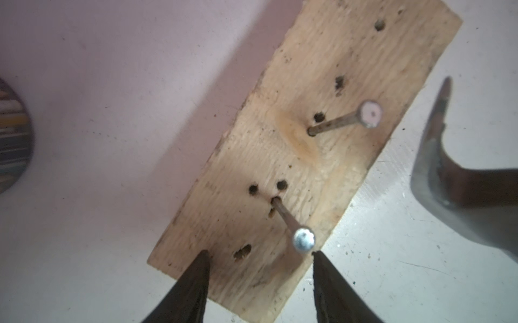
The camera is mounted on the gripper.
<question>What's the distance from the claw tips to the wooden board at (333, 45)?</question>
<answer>Around 11.4 cm</answer>
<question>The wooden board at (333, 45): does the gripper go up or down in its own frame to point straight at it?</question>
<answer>Up</answer>
